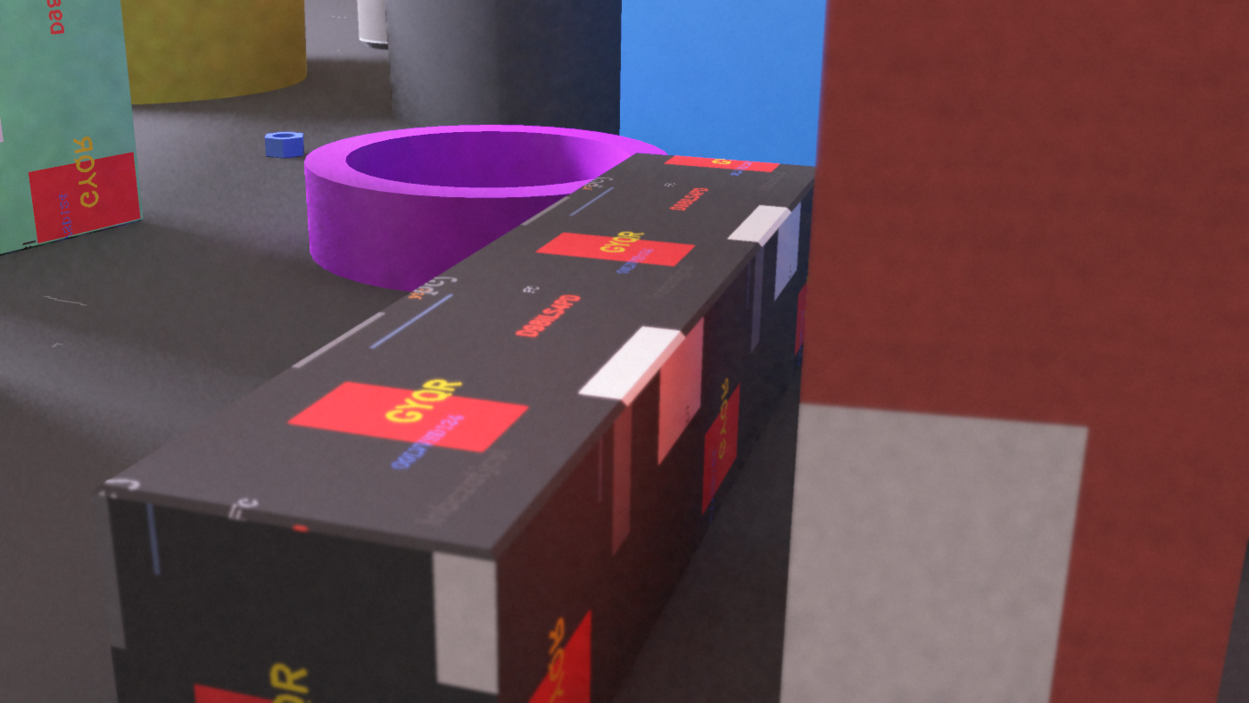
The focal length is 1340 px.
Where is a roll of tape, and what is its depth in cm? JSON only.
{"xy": [441, 219], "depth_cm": 31.5}
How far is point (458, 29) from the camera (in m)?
0.50
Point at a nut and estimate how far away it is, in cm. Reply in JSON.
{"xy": [285, 144], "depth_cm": 46.9}
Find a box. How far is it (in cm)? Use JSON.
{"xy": [475, 462], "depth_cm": 13.6}
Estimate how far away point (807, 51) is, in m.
0.35
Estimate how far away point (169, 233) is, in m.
0.37
